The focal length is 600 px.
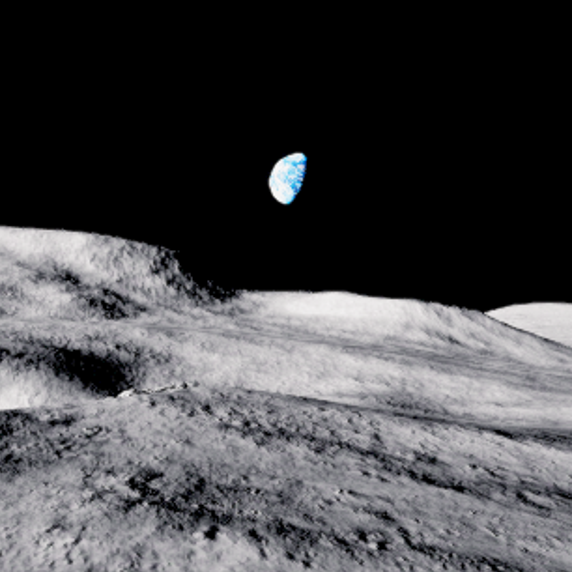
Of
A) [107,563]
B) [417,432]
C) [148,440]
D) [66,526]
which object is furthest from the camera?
[417,432]

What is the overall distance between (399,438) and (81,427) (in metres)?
21.8

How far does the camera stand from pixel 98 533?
18386mm

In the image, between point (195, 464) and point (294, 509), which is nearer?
point (294, 509)

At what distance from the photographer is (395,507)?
24.3 metres

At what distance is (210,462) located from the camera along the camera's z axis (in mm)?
30785

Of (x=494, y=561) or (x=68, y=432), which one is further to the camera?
(x=68, y=432)

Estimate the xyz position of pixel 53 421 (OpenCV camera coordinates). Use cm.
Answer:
(-1489, 911, 3809)

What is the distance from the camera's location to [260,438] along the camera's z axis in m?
38.2

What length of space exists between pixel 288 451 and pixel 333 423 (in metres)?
11.5

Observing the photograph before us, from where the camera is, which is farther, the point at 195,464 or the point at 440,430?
the point at 440,430

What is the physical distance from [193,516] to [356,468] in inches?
532

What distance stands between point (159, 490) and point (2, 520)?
6.71 m

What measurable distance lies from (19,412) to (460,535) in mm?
31505

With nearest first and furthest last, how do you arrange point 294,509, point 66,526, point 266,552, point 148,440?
point 266,552
point 66,526
point 294,509
point 148,440

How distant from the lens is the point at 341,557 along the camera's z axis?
1754cm

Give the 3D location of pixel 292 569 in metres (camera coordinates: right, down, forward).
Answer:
(0.20, 8.33, 16.40)

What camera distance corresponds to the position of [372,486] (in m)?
28.0

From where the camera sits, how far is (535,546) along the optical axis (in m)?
20.1

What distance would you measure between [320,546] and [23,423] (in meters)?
25.2

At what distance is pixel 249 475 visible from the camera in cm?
2867

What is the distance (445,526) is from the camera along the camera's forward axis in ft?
71.8

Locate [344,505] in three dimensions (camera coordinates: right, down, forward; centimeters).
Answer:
(250, 949, 2417)
